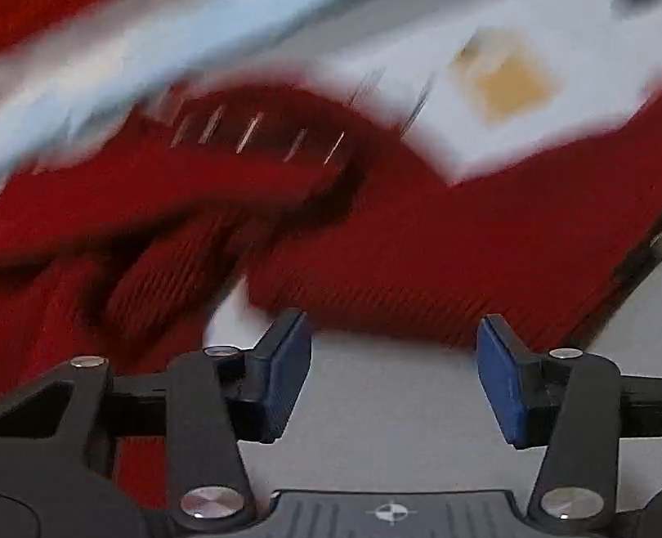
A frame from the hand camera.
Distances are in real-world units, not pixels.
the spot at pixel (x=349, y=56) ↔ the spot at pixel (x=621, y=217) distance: 35.4 centimetres
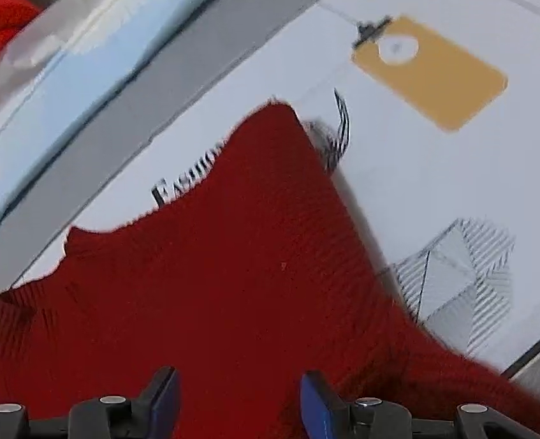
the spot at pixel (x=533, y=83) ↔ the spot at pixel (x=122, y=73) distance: 40.4 centimetres
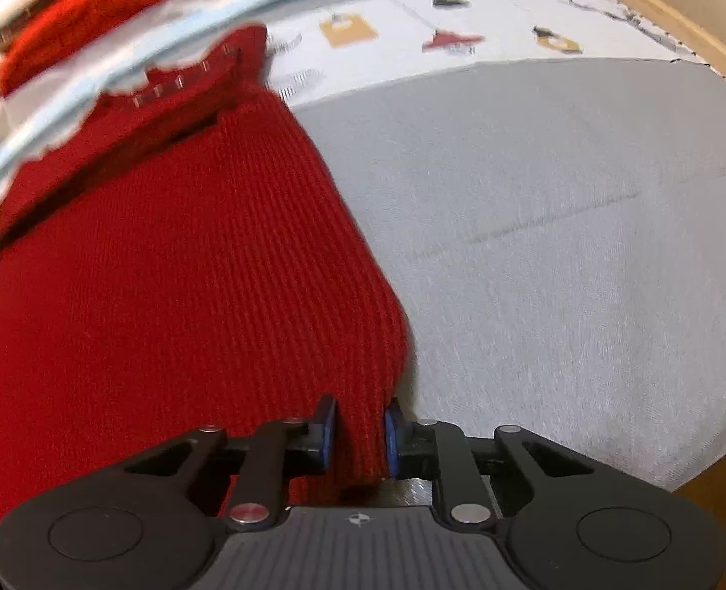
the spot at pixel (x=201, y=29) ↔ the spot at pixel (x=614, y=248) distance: 75.1 centimetres
